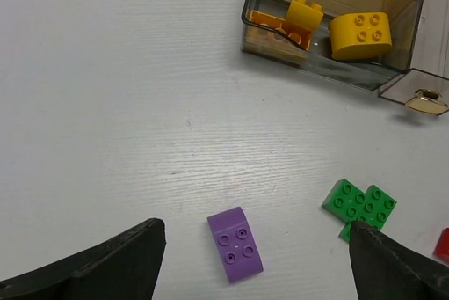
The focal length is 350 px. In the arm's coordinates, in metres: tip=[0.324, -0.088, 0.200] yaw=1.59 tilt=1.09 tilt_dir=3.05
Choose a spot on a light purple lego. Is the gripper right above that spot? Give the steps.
Light purple lego: pixel (230, 228)
Going straight down, the gripper lands at: (227, 241)
Offset right in the image: about 0.002 m
Offset up in the image: about 0.012 m
Image right, in the arm's axes = (cos(yaw), sin(yaw)) = (cos(1.59), sin(1.59)) = (-0.019, 1.000)
Image up, in the arm's axes = (-sin(yaw), cos(yaw)) = (-1.000, -0.019)
Move = offset right * image right + offset up * image up = 0.002 * (-0.019, 1.000) + 0.012 * (-1.000, -0.019) = (-0.012, 0.002) m
Target = tip + move = (0.324, -0.088) + (-0.012, 0.002) = (0.312, -0.086) m
Length of the move = sqrt((-0.012)^2 + 0.002^2) = 0.012 m
Lined up (within 0.02 m)? 0.012 < 0.02, so yes
